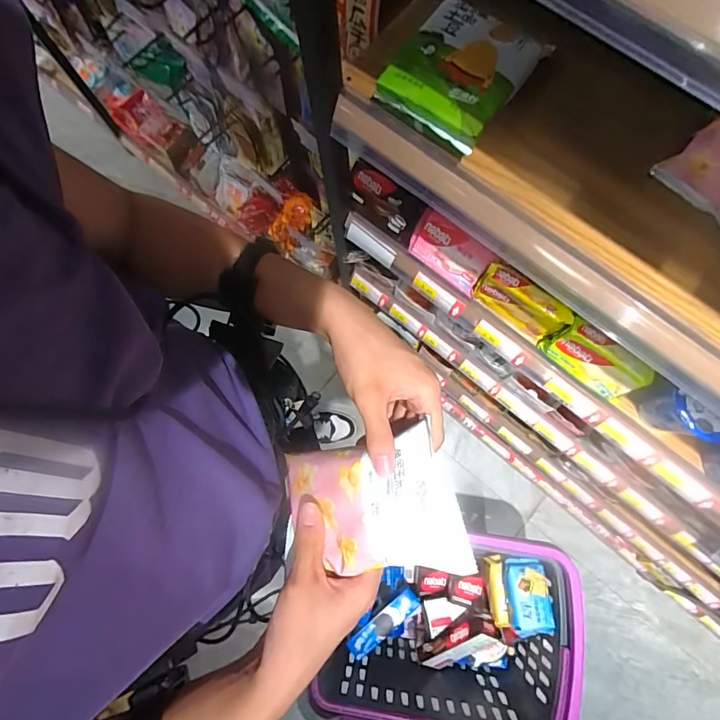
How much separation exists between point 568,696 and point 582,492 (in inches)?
17.06

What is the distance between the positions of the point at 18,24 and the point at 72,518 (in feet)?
0.82

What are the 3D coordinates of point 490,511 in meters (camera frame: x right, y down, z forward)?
(0.422, 0.490, 1.419)

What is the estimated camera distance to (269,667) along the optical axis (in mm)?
311

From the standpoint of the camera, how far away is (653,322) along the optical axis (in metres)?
0.43

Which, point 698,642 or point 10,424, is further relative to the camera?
point 698,642

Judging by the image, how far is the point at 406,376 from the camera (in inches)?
13.58

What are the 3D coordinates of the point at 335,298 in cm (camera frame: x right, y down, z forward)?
(-2.0, -5.0, 35.7)

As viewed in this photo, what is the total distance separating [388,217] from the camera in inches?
26.80

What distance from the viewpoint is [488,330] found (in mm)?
695

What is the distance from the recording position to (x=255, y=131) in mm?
1117

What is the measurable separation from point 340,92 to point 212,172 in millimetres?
1150

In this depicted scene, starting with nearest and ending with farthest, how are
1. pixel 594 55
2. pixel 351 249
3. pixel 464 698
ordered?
pixel 594 55 → pixel 351 249 → pixel 464 698

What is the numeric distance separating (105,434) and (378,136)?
41.6 cm

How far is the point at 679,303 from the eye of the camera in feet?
1.36

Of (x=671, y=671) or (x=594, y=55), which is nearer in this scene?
(x=594, y=55)

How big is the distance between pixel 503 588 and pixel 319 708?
0.48 m

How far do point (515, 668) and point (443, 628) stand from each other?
204 mm

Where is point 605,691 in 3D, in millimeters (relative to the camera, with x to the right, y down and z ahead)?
(746, 1006, 1328)

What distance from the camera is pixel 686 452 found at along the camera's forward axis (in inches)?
24.43

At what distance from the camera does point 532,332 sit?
0.65m

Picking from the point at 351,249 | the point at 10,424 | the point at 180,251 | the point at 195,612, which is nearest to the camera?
the point at 10,424

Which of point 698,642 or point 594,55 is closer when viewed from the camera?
point 594,55
